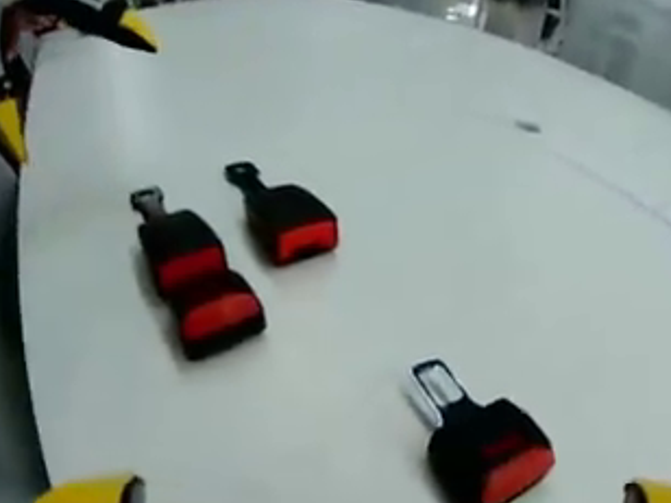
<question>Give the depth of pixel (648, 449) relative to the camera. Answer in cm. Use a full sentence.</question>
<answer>The depth of pixel (648, 449) is 21 centimetres.</answer>
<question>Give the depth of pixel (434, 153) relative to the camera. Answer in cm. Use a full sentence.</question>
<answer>The depth of pixel (434, 153) is 49 centimetres.</answer>
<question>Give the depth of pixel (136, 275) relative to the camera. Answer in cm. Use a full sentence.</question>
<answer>The depth of pixel (136, 275) is 31 centimetres.</answer>
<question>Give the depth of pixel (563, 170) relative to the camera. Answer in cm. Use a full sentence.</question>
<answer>The depth of pixel (563, 170) is 49 centimetres.</answer>
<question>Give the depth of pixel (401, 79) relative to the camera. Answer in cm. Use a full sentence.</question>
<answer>The depth of pixel (401, 79) is 72 centimetres.</answer>
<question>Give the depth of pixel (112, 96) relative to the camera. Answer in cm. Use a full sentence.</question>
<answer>The depth of pixel (112, 96) is 63 centimetres.</answer>
